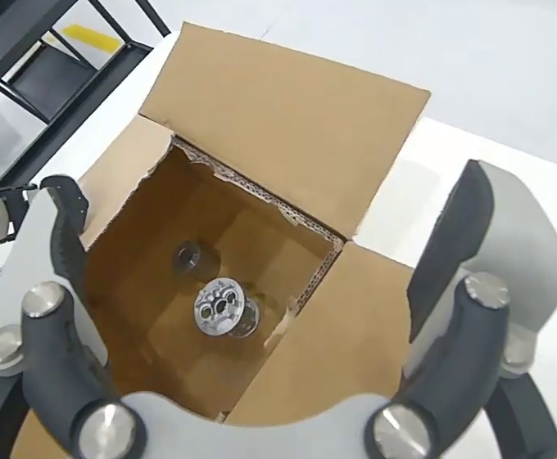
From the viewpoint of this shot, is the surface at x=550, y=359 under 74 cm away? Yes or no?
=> Yes
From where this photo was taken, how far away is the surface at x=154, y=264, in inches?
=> It's about 21.3 in away.
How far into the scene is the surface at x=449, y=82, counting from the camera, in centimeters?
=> That's 115.7 cm.
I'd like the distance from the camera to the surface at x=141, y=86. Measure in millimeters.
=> Roughly 741 mm.
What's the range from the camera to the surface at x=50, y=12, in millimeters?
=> Depth: 752 mm.
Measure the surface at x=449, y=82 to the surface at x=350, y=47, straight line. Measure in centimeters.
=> Somewhere around 39.6 cm.
